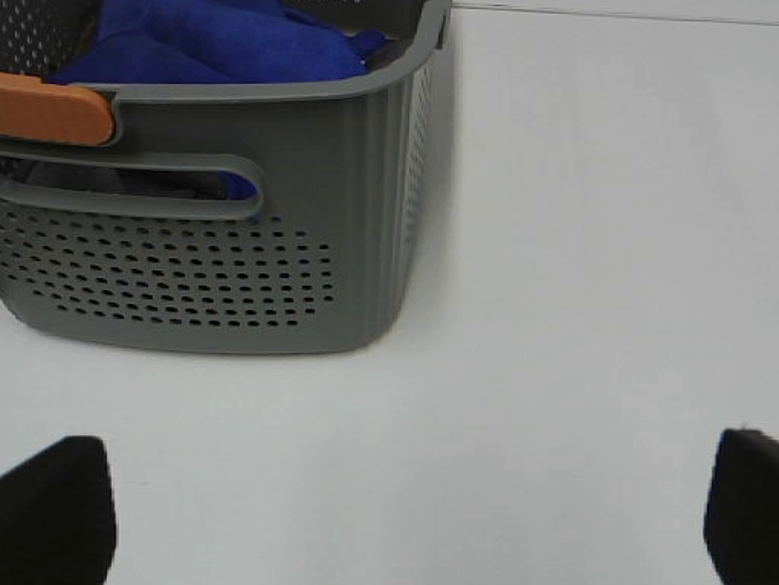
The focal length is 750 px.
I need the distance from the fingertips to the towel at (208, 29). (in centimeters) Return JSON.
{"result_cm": 41.9}
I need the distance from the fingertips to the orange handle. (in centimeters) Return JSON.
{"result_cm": 23.8}
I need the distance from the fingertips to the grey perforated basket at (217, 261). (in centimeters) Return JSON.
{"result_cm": 26.4}
